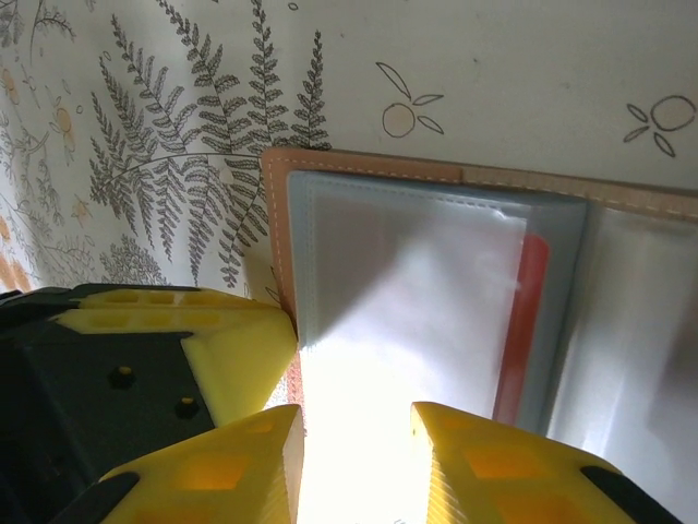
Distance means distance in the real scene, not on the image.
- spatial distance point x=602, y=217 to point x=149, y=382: 106 mm.
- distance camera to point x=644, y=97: 71 mm.
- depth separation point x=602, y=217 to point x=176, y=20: 56 mm.
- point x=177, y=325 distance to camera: 114 mm.
